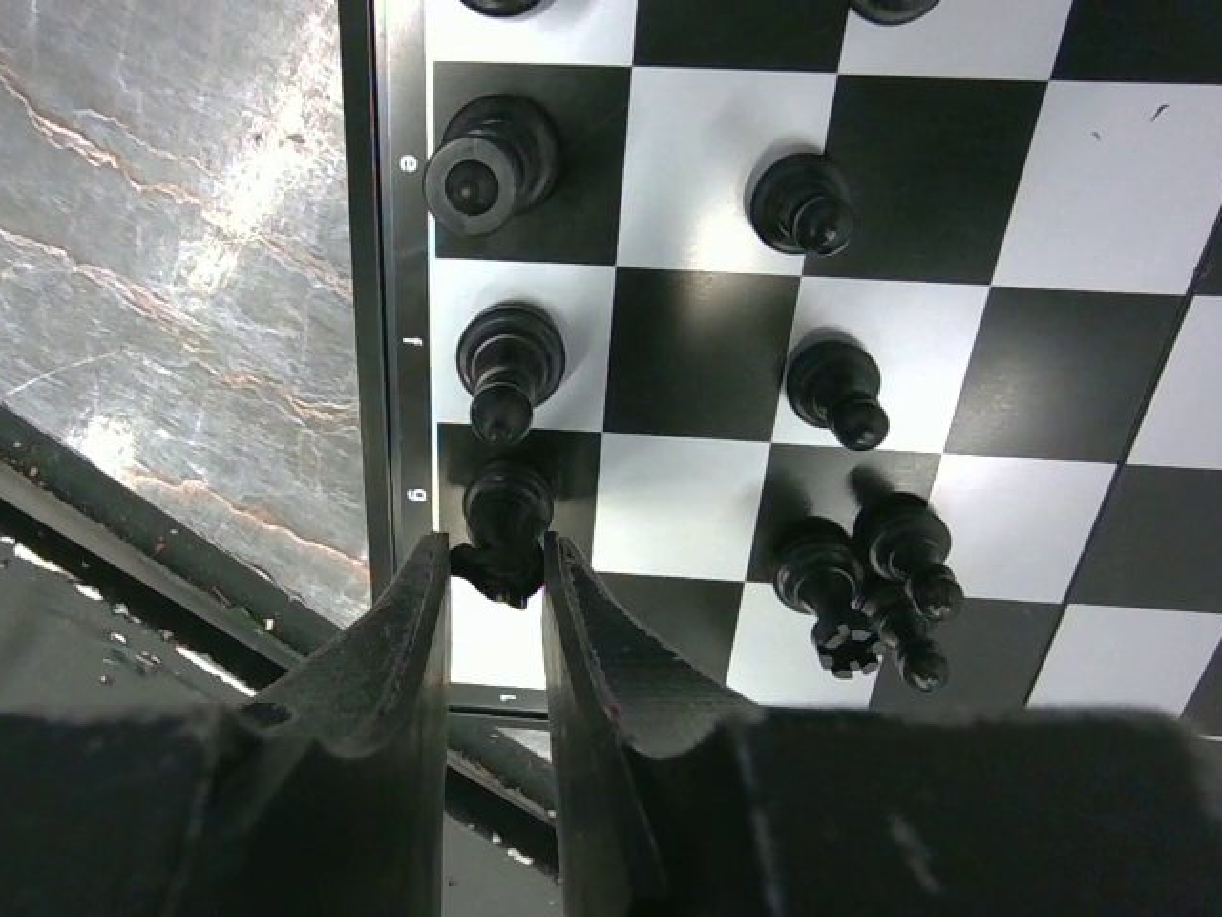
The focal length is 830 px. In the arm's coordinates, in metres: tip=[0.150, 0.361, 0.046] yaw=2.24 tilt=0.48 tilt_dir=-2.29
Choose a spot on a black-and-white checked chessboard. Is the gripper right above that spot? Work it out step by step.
Black-and-white checked chessboard: pixel (1072, 285)
Spot straight below the gripper: (499, 557)
Error right in the picture ~ 0.096 m
Error up in the picture ~ 0.048 m
Picture right, in the arm's axes = (cos(yaw), sin(yaw)) = (cos(2.24), sin(2.24)) = (-0.620, 0.784)
Picture up, in the arm's axes = (-sin(yaw), cos(yaw)) = (-0.784, -0.620)
Move = error right * picture right + error up * picture up = 0.096 * (-0.620, 0.784) + 0.048 * (-0.784, -0.620) = (-0.097, 0.046) m
Goal = tip + move = (0.150, 0.361) + (-0.097, 0.046) = (0.053, 0.407) m
Length of the move = sqrt((-0.097)**2 + 0.046**2) = 0.107 m
Lined up (within 0.02 m)? 0.107 >= 0.02, so no
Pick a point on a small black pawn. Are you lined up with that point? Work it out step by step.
Small black pawn: pixel (904, 539)
Spot straight below the gripper: (499, 557)
Error right in the picture ~ 0.075 m
Error up in the picture ~ 0.001 m
Picture right, in the arm's axes = (cos(yaw), sin(yaw)) = (cos(2.24), sin(2.24)) = (-0.620, 0.784)
Picture up, in the arm's axes = (-sin(yaw), cos(yaw)) = (-0.784, -0.620)
Move = error right * picture right + error up * picture up = 0.075 * (-0.620, 0.784) + 0.001 * (-0.784, -0.620) = (-0.047, 0.058) m
Goal = tip + move = (0.150, 0.361) + (-0.047, 0.058) = (0.103, 0.419) m
Length of the move = sqrt((-0.047)**2 + 0.058**2) = 0.075 m
Lined up (within 0.02 m)? 0.075 >= 0.02, so no
